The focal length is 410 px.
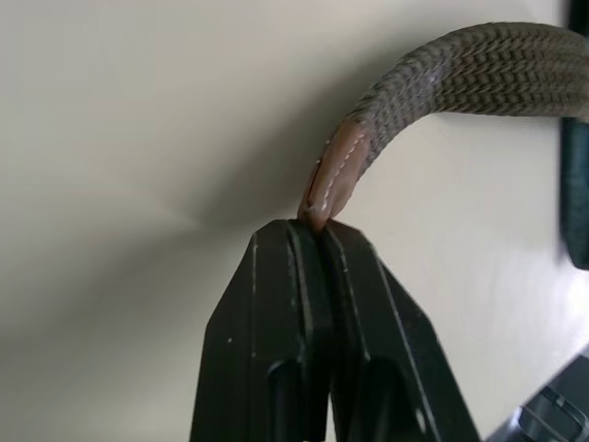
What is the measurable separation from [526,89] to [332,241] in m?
0.11

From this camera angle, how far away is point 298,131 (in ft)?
0.34

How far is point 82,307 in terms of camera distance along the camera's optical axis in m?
0.09

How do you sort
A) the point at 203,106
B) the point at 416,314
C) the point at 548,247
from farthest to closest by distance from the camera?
the point at 548,247 > the point at 203,106 > the point at 416,314

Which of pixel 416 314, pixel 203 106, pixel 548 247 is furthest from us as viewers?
pixel 548 247

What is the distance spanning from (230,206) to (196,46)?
0.04 meters

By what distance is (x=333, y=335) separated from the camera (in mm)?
63

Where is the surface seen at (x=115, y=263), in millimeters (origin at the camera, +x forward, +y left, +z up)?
(88, 39, -9)

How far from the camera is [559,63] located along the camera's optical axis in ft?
0.49

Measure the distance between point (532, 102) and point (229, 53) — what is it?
0.12m

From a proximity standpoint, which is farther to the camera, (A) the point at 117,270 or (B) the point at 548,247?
(B) the point at 548,247

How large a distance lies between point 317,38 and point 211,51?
2.8 cm

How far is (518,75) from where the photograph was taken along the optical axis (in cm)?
14.0

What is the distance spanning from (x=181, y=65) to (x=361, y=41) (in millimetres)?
50

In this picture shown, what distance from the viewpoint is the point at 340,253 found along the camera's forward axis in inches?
2.89

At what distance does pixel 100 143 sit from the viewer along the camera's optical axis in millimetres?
80

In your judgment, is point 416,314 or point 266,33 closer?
point 416,314

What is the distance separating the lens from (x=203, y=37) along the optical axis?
86mm

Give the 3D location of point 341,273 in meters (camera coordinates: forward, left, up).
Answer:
(0.070, -0.008, -0.009)

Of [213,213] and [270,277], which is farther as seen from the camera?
[213,213]

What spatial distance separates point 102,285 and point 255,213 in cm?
3.9

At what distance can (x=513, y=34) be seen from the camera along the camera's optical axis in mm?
131

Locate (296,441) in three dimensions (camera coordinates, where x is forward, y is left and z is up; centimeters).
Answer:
(6.1, 0.0, -3.3)
